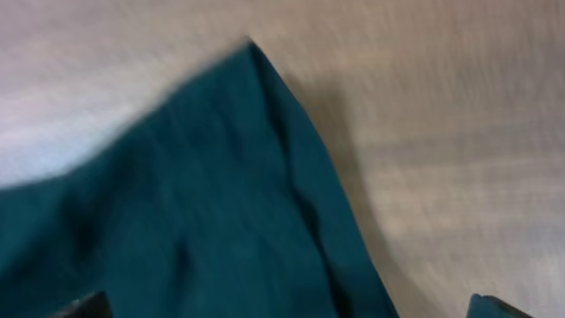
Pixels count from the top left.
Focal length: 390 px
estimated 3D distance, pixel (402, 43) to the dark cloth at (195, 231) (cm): 15.4
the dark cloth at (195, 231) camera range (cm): 21.5
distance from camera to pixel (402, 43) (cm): 20.7
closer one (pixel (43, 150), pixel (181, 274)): pixel (181, 274)
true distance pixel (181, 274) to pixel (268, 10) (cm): 16.4
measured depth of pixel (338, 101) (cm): 21.0
